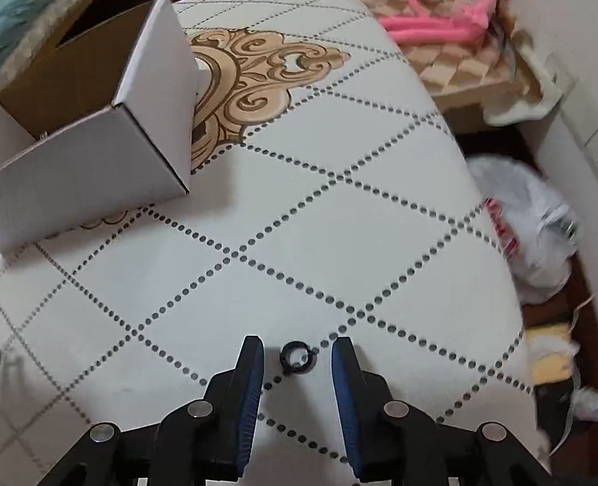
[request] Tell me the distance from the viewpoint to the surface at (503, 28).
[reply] 469 mm
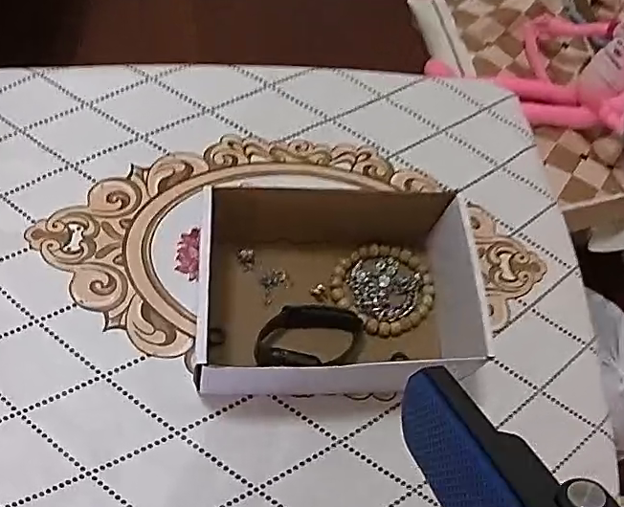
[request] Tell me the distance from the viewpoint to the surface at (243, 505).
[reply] 354 mm
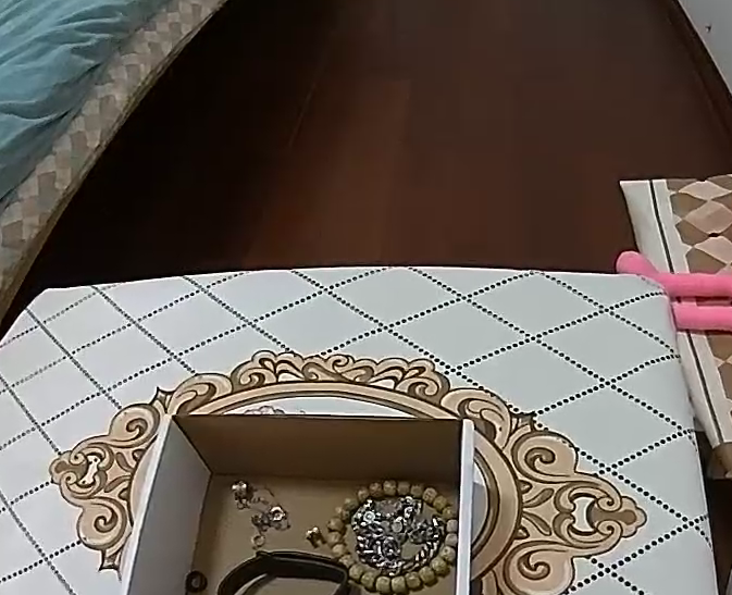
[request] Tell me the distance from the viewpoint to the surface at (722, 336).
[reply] 738 mm
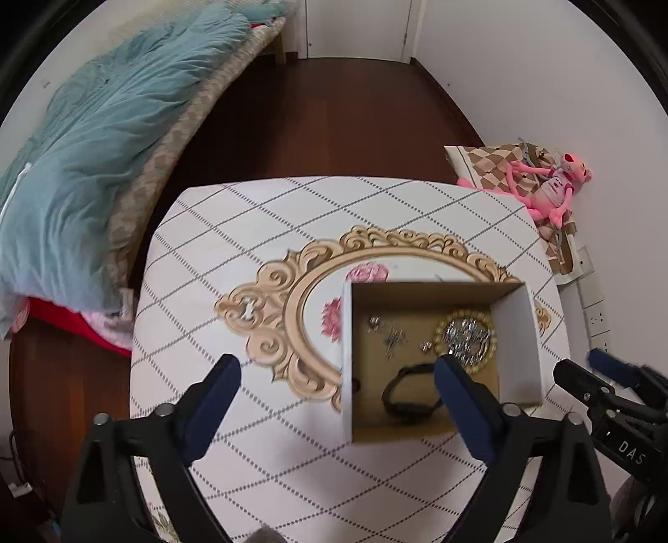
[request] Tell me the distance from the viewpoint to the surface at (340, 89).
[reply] 1257 mm
